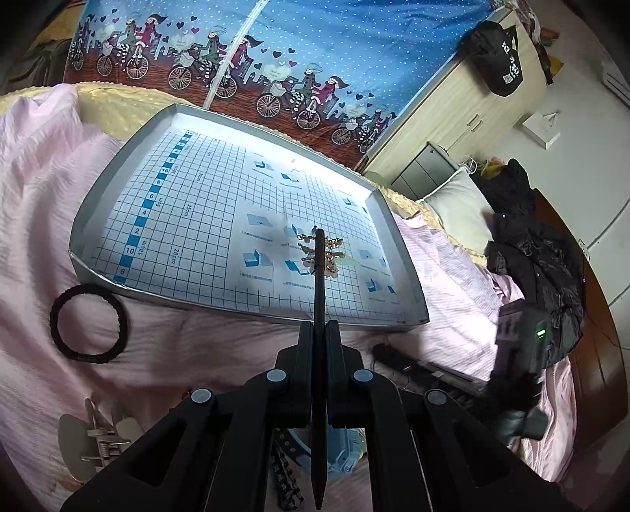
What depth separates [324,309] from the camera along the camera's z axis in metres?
0.13

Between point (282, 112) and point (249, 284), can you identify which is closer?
point (249, 284)

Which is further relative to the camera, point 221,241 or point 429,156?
point 429,156

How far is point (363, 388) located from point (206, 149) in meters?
0.30

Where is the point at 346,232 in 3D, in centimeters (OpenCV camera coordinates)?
(3.9, -4.4, 31.7)

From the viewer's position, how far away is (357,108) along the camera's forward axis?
2.768 ft

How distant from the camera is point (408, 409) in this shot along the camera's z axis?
60 millimetres

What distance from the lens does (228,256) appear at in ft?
0.65

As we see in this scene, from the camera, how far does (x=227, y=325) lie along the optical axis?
0.16m

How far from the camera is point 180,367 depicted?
0.415 feet

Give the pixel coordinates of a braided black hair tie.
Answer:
[85,323]

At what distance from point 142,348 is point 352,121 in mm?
1068

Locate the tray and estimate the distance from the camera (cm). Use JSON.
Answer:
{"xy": [244, 299], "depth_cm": 18.7}

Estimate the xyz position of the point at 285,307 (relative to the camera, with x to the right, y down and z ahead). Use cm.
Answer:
(-2.7, 3.6, 20.5)

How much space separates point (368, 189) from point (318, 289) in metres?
0.31

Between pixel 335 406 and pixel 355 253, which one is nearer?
pixel 335 406

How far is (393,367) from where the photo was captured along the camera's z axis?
0.643 feet

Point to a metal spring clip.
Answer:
(99, 441)

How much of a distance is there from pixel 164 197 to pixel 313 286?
168 mm

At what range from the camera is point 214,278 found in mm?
181

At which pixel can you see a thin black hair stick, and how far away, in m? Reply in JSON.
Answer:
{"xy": [319, 299], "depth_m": 0.132}
